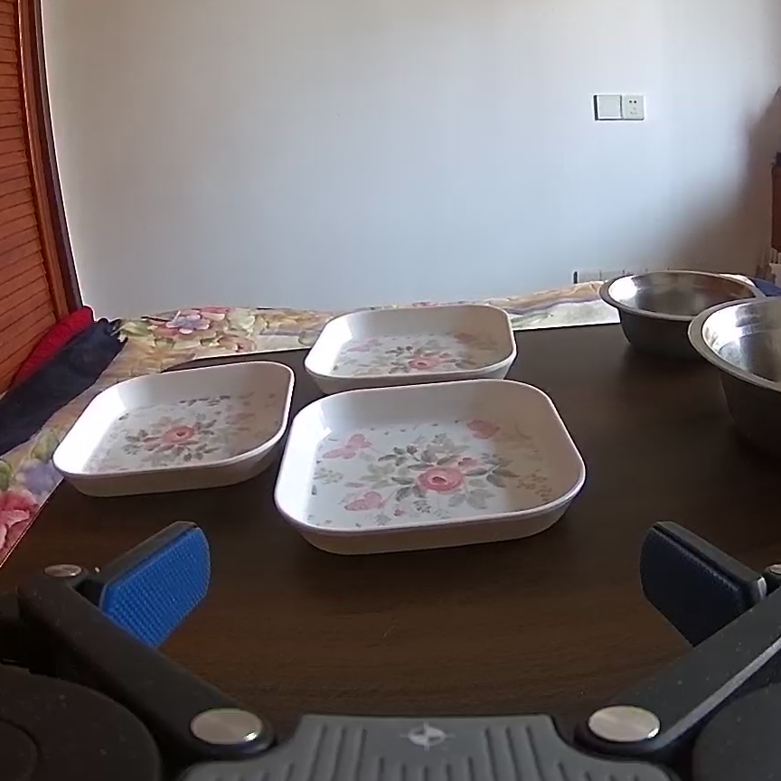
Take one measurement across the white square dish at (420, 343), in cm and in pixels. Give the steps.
Actual size: about 15.6 cm
Edge pixels: (306, 356), (513, 336)
Size in the image = sqrt((513 - 306)^2 + (356 - 336)^2) = 208 px
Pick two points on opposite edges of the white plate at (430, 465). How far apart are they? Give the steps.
Actual size: about 15.5 cm
Edge pixels: (278, 479), (577, 453)
Size in the image = sqrt((577 - 278)^2 + (479 - 453)^2) = 300 px
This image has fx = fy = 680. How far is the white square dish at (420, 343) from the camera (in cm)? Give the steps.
Depth = focal length * actual size / size in the image = 680 * 15.6 / 208 = 51.0 cm
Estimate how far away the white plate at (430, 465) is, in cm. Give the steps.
Depth = focal length * actual size / size in the image = 680 * 15.5 / 300 = 35.1 cm
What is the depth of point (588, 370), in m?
0.48
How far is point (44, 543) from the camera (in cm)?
31.6
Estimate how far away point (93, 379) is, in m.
1.08
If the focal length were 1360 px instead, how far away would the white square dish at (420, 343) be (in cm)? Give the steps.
Depth = focal length * actual size / size in the image = 1360 * 15.6 / 208 = 102.0 cm
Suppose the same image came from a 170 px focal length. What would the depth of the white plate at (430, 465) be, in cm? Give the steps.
Depth = focal length * actual size / size in the image = 170 * 15.5 / 300 = 8.8 cm
